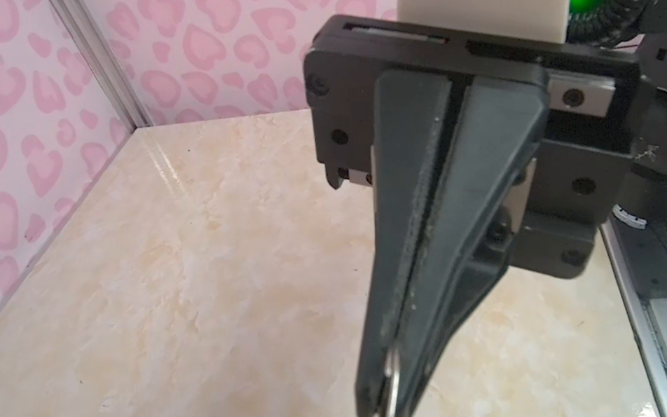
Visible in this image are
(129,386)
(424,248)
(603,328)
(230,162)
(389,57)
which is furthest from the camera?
(230,162)

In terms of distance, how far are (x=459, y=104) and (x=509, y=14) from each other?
3.1 cm

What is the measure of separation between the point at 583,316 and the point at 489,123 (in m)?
0.373

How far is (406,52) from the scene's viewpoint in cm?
13.2

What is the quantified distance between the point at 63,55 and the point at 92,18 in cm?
7.3

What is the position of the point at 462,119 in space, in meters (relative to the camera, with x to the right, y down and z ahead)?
(0.033, -0.021, 0.116)

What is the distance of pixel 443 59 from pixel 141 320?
1.679 feet

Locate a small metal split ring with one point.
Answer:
(394, 382)

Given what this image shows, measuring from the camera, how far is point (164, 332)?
53.1 cm

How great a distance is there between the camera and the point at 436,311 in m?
0.100

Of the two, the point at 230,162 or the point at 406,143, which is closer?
the point at 406,143

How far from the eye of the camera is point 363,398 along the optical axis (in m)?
0.097

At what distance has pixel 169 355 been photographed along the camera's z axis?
1.666 feet

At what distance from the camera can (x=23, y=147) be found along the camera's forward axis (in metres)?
0.703

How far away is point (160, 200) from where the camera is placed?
70.3 cm

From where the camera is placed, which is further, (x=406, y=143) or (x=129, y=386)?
(x=129, y=386)

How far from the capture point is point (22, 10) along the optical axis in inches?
27.91

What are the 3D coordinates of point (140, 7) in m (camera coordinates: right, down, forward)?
(-0.305, -0.304, 0.773)
